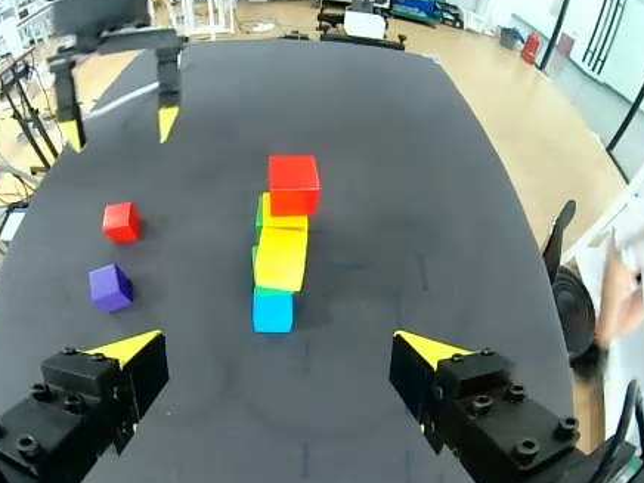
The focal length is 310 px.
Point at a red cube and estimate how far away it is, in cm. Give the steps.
Position in the image: (296, 182)
Endpoints: (293, 157), (296, 215)
Span in the image = sqrt((296 - 293)^2 + (215 - 157)^2) = 58 px
Real span: about 3.8 cm
Distance from the camera = focal length * real span / span in the image = 310 * 3.8 / 58 = 20.3 cm
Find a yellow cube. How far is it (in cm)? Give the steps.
Position in the image: (282, 248)
Endpoints: (276, 288), (285, 230)
Span in the image = sqrt((285 - 276)^2 + (288 - 230)^2) = 59 px
Real span: about 3.8 cm
Distance from the camera = focal length * real span / span in the image = 310 * 3.8 / 59 = 20.0 cm
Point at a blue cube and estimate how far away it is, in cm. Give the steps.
Position in the image: (272, 307)
Endpoints: (253, 310), (293, 310)
Span in the image = 293 - 253 = 40 px
Real span: about 3.1 cm
Distance from the camera = focal length * real span / span in the image = 310 * 3.1 / 40 = 24.0 cm
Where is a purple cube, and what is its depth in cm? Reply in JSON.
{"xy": [111, 290], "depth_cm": 23.3}
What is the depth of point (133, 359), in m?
0.077
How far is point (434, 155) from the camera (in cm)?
38.9
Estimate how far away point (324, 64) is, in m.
0.524
